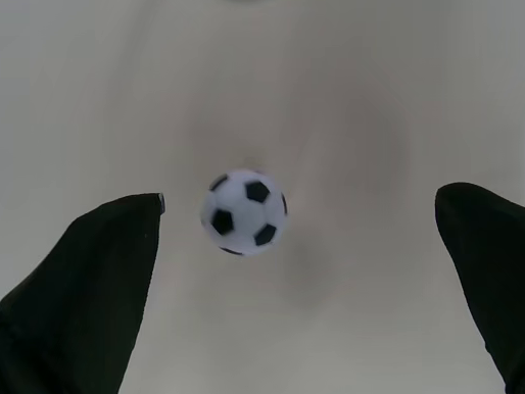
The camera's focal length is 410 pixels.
What's the minimum gripper opening that fits around the soccer ball located at x=244, y=207? Reply in plain English. About 21 mm across.
Give me the depth of the soccer ball located at x=244, y=207. Reply in plain English. Roughly 103 mm from the viewpoint.
